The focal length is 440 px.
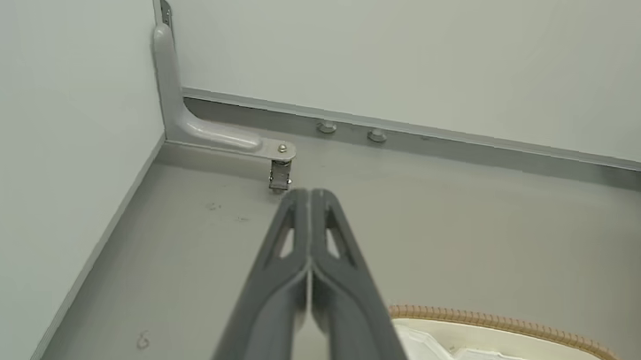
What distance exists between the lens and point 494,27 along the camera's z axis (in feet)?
2.159

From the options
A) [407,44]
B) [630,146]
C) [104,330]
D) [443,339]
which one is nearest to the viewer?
[443,339]

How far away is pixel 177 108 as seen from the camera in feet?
2.091

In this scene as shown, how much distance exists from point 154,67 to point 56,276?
30.3 centimetres

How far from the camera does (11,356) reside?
36.5 cm

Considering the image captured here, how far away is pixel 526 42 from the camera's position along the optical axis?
0.671 m

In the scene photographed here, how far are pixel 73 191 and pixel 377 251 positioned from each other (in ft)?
1.399

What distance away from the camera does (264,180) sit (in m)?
0.736

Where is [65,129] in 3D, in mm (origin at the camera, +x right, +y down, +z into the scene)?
(-241, -48, 396)

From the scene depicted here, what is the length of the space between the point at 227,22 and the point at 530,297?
62.2 centimetres

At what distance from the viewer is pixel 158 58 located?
0.570 m

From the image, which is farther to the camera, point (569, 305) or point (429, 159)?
point (429, 159)

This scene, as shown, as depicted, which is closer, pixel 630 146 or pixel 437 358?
pixel 437 358

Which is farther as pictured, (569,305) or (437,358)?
(569,305)

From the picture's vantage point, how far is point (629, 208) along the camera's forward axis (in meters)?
0.829

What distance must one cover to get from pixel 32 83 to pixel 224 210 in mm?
376

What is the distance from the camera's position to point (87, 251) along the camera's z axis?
0.481 m

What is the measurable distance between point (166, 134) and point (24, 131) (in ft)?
1.100

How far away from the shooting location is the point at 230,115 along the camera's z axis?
837 millimetres

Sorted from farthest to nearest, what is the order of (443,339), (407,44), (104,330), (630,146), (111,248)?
1. (630,146)
2. (407,44)
3. (111,248)
4. (104,330)
5. (443,339)

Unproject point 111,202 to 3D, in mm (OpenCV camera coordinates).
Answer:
(-260, 28, 526)

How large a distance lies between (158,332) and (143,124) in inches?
10.82

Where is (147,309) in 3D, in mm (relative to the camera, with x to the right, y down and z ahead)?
(-221, 166, 544)
